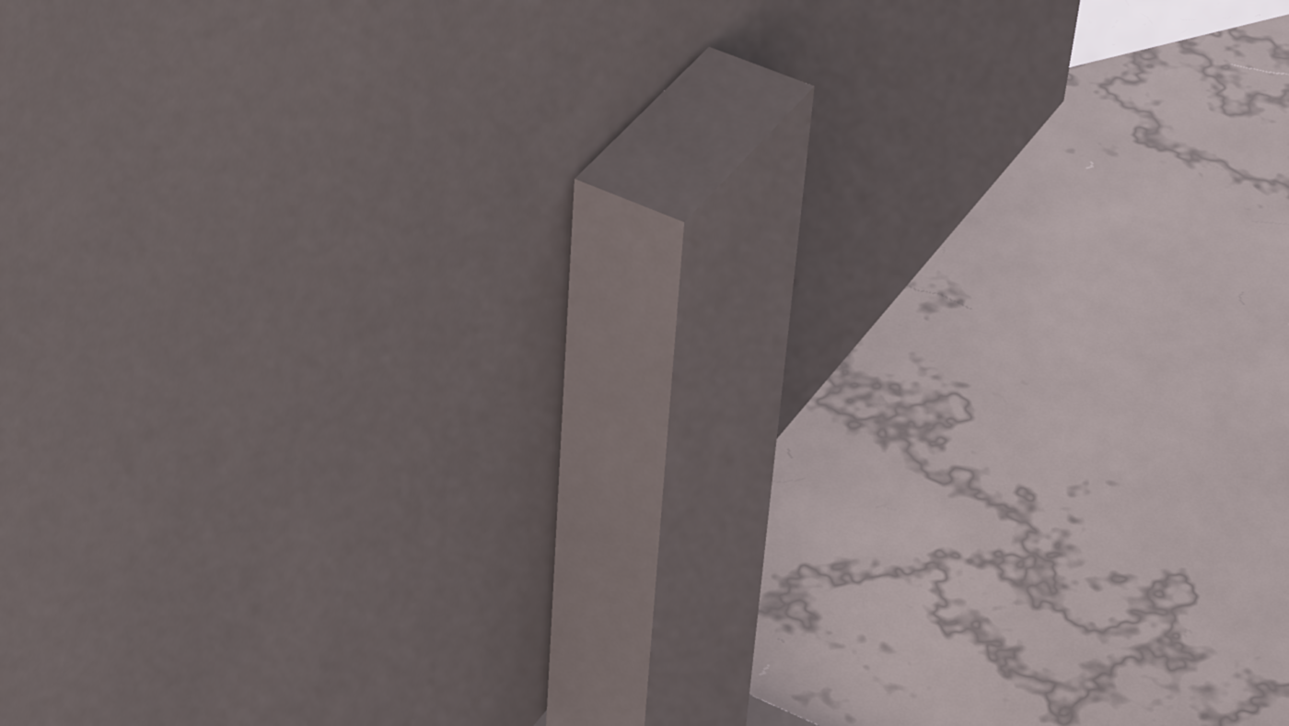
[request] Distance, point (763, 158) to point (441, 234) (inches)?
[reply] 3.5
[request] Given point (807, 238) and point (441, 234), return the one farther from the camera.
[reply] point (807, 238)
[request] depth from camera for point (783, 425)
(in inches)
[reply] 33.4
